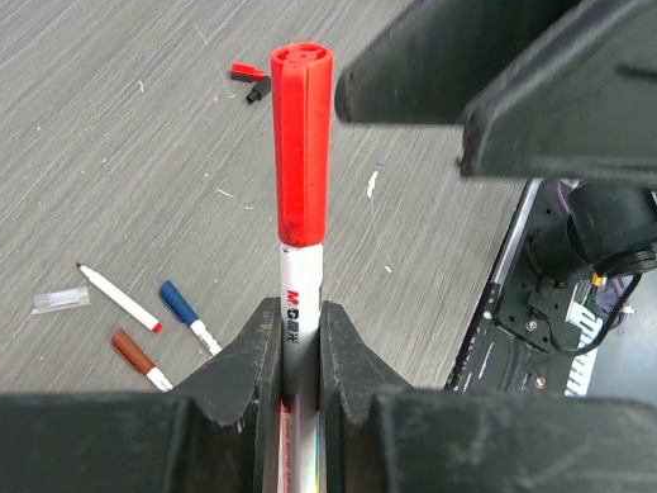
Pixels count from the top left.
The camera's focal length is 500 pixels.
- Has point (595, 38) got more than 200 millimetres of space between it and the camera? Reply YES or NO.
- NO.
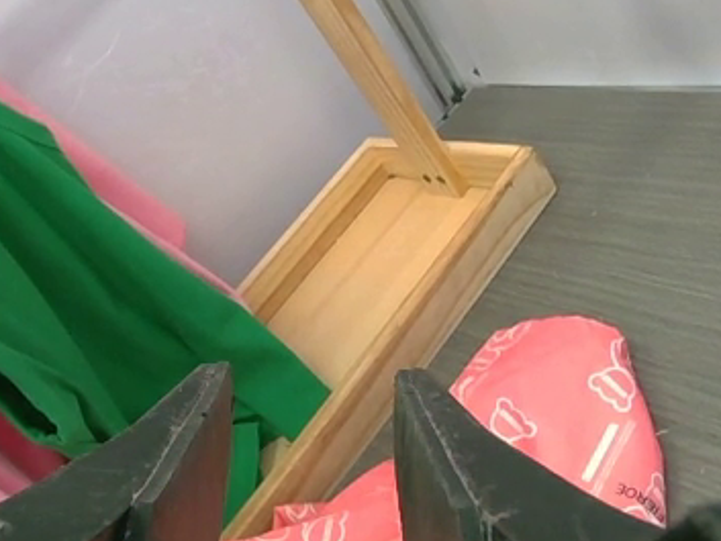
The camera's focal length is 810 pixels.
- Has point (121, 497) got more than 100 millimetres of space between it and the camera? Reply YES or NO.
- NO.
